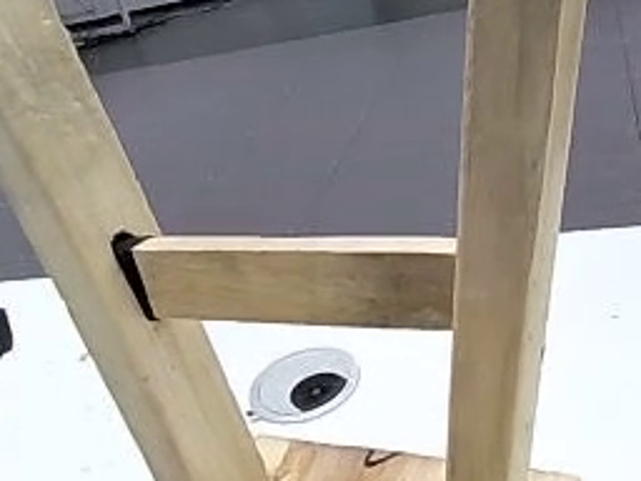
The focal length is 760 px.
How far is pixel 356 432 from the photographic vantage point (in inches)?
13.79

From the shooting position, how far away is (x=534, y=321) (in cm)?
18.3

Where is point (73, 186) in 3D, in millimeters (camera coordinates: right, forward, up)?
(-70, 223, 15)

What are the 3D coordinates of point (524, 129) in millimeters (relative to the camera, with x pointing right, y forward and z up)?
(43, 159, 24)

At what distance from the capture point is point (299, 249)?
21.2 cm

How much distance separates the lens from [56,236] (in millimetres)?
220

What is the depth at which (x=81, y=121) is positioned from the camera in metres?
0.225

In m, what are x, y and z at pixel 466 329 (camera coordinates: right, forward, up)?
(0.036, 0.183, -0.022)

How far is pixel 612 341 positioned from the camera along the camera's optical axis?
35.3cm

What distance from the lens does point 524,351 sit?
182mm

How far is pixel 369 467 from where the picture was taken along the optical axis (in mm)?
292

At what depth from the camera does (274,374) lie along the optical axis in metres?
0.409
